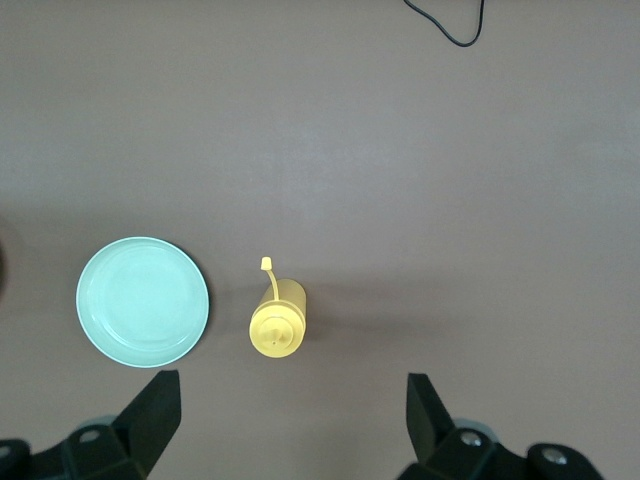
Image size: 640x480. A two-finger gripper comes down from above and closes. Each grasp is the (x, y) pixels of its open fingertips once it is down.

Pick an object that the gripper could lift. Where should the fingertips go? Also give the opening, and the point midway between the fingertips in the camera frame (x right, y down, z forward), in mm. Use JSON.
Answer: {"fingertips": [[251, 300], [315, 330]], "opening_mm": 83, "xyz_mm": [-46, 86, 452]}

